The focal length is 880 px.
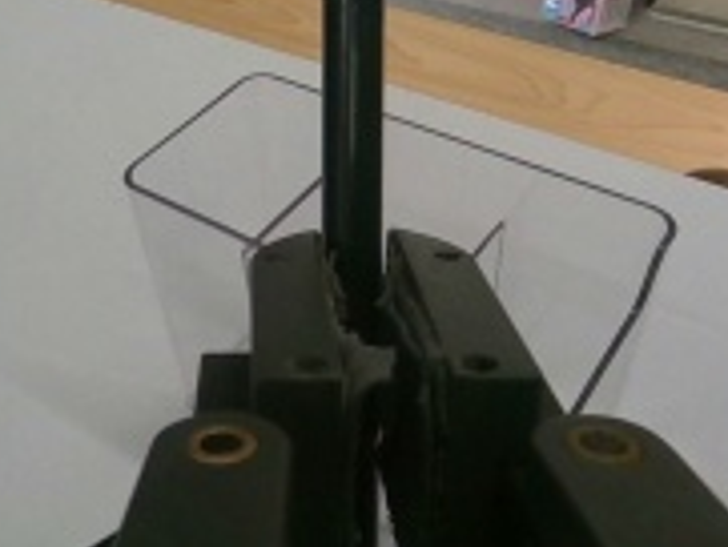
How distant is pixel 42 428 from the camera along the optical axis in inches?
11.45

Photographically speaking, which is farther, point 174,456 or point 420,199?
point 420,199

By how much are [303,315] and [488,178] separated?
0.501 ft

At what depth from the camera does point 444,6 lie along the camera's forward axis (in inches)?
71.47

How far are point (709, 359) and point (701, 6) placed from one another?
1657mm

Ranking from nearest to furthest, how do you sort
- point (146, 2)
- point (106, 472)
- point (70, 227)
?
1. point (106, 472)
2. point (70, 227)
3. point (146, 2)

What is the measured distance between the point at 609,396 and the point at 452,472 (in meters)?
0.15

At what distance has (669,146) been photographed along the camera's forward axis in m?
0.43

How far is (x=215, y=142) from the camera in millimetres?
254

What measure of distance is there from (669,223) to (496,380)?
5.71 inches

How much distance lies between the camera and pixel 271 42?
50.3 cm

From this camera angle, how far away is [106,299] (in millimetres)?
333

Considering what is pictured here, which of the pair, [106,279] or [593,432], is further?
[106,279]

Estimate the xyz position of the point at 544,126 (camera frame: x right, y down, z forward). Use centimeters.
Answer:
(8.8, -7.2, 44.1)

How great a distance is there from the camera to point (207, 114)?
246 mm

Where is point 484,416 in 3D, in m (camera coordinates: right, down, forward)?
(0.011, 0.013, 0.080)

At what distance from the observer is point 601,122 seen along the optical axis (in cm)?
44.2
